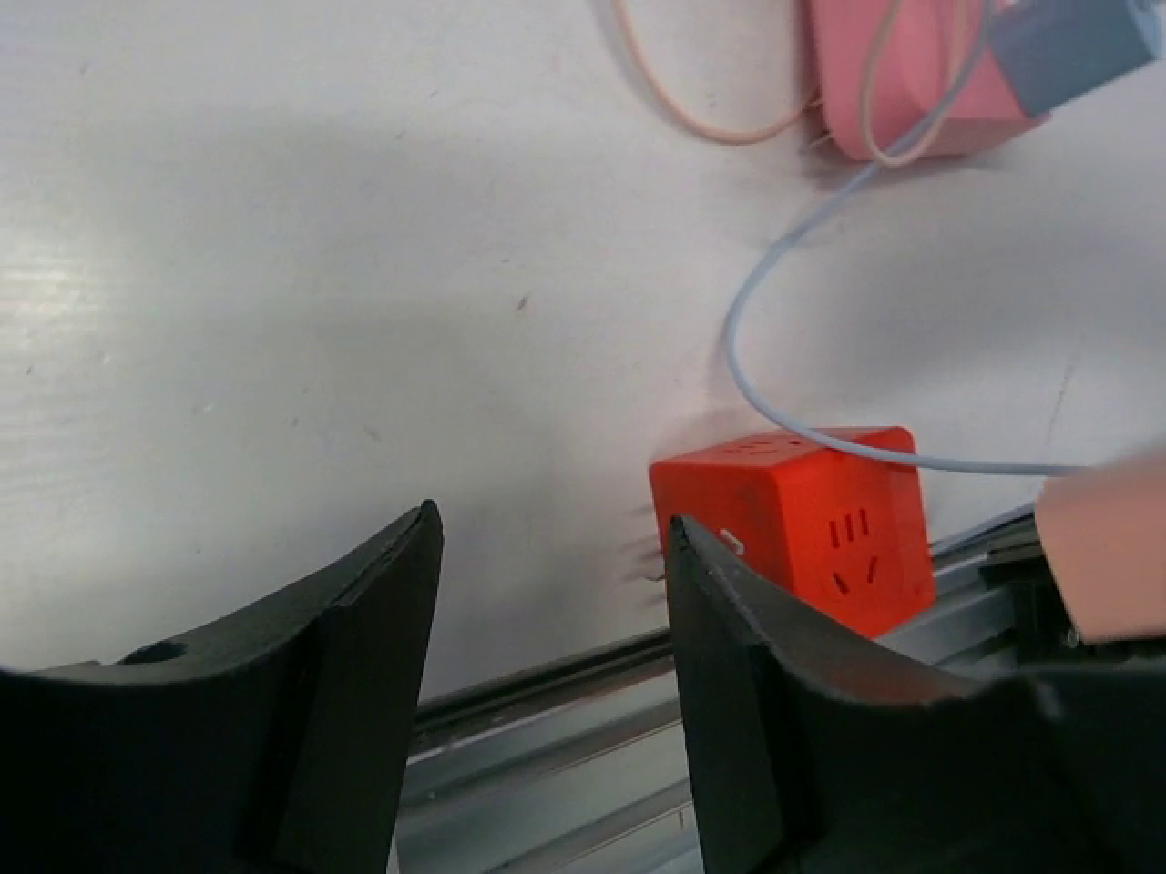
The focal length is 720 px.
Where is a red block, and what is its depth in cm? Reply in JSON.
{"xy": [828, 523], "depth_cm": 19.5}
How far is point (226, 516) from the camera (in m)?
0.17
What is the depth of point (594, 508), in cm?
22.6
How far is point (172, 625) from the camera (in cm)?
16.8
